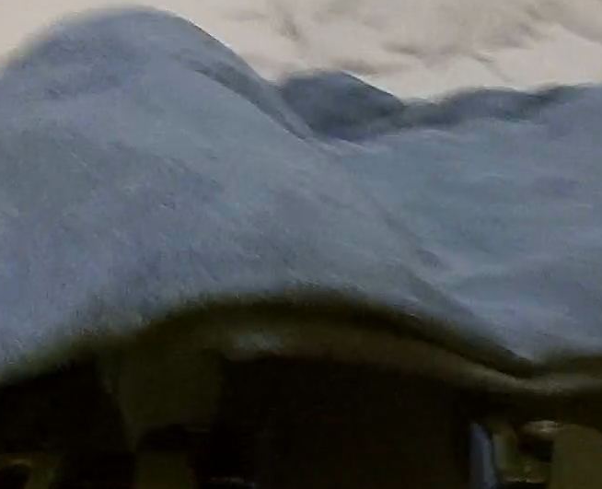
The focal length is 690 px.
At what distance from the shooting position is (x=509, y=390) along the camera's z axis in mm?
126

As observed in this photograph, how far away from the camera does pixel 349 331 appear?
0.367 ft

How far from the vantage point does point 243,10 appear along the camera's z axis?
590 mm

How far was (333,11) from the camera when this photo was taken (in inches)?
22.86

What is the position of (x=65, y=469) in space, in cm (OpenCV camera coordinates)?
(-3.3, 3.1, 8.9)

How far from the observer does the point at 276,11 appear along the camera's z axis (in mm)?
594

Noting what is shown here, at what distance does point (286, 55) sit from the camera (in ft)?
1.716

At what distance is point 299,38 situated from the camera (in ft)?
1.821

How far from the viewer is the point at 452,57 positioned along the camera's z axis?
530 mm

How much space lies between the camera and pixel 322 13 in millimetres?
580

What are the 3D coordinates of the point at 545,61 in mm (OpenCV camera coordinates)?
(196, -150, 519)
